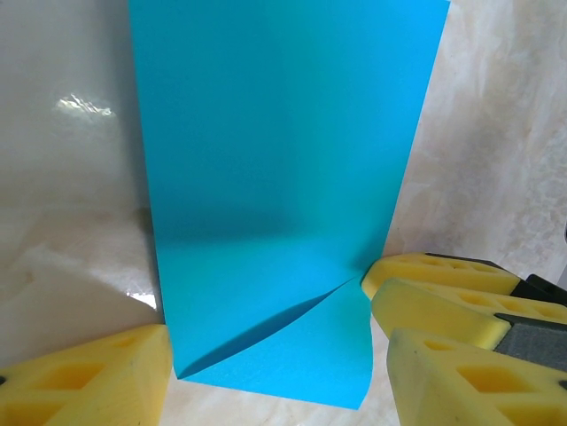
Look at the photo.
Query: Find the distance between the paper at (283, 177) and the camera. Tell me briefly.
Result: Maybe 100 mm.
Query: For this image, is the camera closer to point (482, 173) or not, when compared with point (51, 75)?
Result: No.
Query: Along the optical axis, what's the offset from point (229, 343) to point (487, 79)? Answer in a sentence.
Result: Depth difference is 51 mm.
